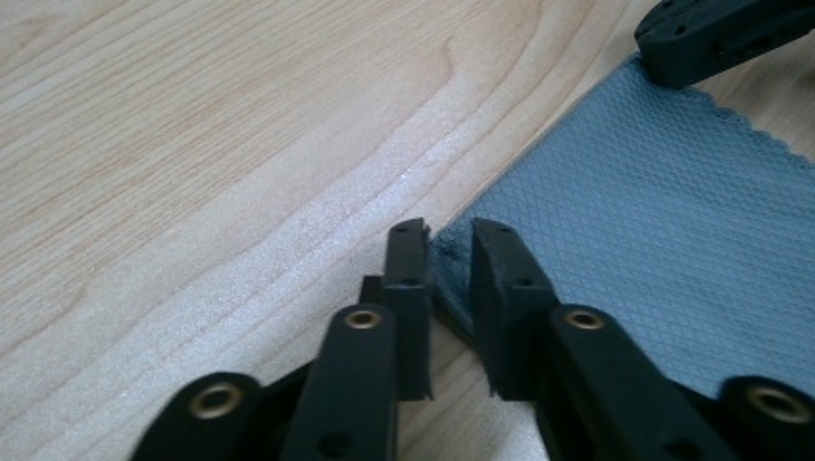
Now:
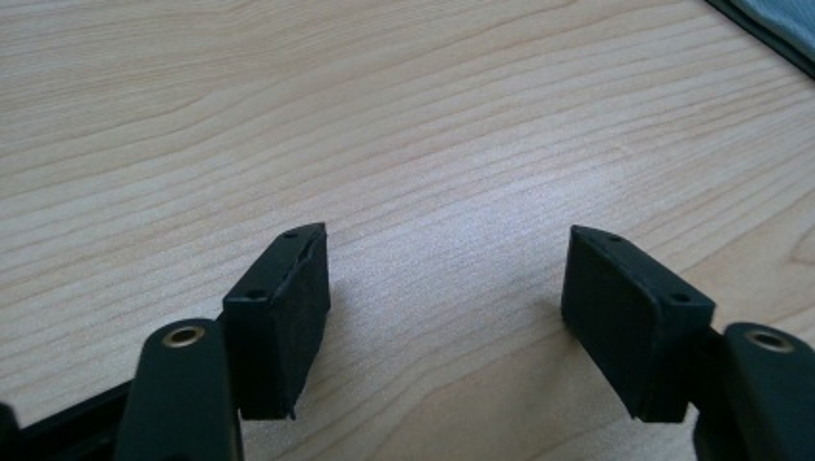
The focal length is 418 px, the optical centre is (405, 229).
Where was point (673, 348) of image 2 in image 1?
on the gripper
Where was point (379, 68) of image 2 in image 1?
out of view
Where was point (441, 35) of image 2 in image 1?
out of view
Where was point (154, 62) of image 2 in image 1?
out of view
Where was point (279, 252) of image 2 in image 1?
on the gripper
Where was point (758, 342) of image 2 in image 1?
on the gripper
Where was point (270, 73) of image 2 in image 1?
out of view
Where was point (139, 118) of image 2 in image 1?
out of view
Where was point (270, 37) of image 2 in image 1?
out of view
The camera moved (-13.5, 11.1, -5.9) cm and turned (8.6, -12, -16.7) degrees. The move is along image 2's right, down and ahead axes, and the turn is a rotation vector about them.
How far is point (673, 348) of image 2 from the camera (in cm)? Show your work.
Same point in image 1: it moves with the camera, so can't triangulate
Depth ≈ 6.0 cm
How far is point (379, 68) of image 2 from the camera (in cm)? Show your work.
Same point in image 1: out of view, so can't triangulate
Depth ≈ 15.2 cm
